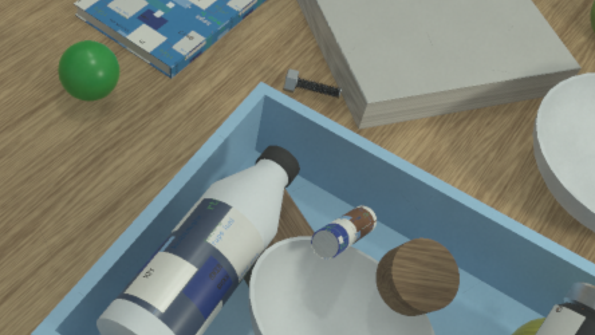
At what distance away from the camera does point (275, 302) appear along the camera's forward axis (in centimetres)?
51.4

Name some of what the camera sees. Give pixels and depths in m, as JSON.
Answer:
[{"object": "cylinder", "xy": [417, 278], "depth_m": 0.498}, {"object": "bowl", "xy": [338, 331], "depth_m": 0.528}, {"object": "bottle", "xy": [199, 267], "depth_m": 0.458}, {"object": "bolt", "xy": [306, 85], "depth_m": 0.687}]

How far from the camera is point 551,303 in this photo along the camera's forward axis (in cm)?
57.8

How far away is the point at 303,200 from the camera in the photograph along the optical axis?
2.039 feet

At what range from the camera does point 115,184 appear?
1.987ft

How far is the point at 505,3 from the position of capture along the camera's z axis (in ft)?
2.49

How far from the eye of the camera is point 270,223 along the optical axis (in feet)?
1.64

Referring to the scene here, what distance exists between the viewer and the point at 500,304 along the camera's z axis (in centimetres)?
59.3
